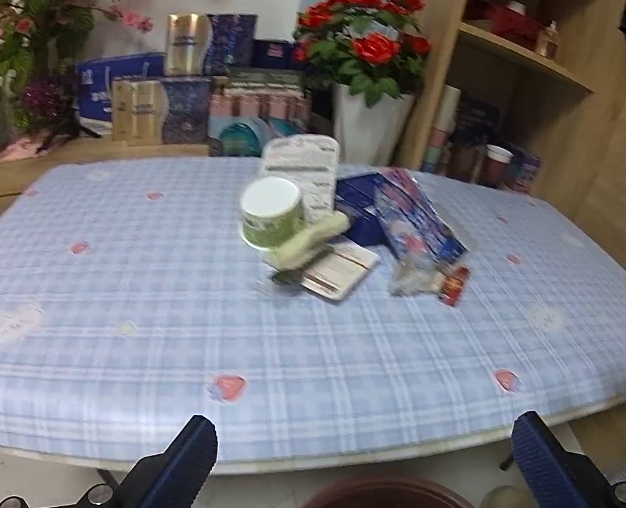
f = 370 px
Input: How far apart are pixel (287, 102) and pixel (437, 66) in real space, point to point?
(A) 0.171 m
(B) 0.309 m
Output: B
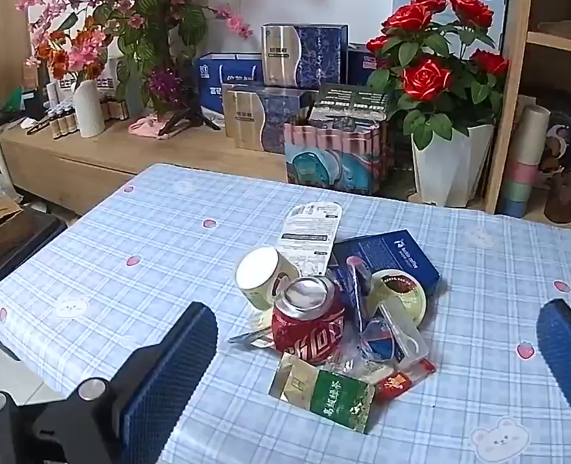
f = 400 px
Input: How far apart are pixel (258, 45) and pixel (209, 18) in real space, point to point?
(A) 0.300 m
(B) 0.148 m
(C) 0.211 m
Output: C
